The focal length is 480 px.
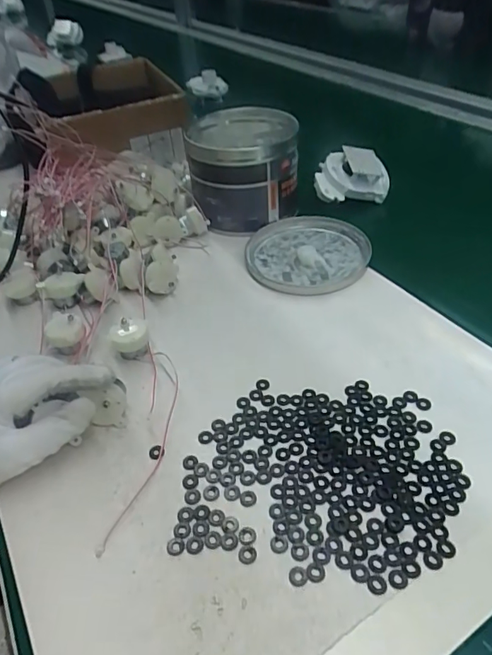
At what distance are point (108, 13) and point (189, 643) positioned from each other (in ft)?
6.717

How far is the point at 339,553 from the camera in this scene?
0.280 m

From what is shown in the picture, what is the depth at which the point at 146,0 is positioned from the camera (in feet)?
4.642

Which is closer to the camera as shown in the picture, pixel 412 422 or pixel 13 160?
pixel 412 422

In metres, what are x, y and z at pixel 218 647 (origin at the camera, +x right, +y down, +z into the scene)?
(-0.014, 0.167, 0.249)

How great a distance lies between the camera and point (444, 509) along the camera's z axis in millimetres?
297

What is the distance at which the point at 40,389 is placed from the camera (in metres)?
0.324

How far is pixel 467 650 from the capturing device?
24.2cm

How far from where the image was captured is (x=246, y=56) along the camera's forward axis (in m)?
1.261

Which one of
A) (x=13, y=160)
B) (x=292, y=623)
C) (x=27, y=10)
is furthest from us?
(x=27, y=10)

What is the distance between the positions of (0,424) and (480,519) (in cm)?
31.1

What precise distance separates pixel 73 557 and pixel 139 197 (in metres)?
0.370

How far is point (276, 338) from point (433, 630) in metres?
0.237

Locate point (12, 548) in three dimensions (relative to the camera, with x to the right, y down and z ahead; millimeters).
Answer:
(-144, 137, 293)

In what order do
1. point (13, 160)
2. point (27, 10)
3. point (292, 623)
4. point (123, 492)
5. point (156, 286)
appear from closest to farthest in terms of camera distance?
point (292, 623) → point (123, 492) → point (156, 286) → point (13, 160) → point (27, 10)

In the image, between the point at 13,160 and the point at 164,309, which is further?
the point at 13,160

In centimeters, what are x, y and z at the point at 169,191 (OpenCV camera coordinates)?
(-8.8, -15.8, 55.0)

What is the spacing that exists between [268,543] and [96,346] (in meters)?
0.235

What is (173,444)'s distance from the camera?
34.1cm

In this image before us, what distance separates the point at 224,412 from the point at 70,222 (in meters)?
0.286

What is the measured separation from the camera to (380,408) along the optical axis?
35.7cm

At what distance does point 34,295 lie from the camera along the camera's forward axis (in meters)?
0.478

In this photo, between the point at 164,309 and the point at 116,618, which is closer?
the point at 116,618
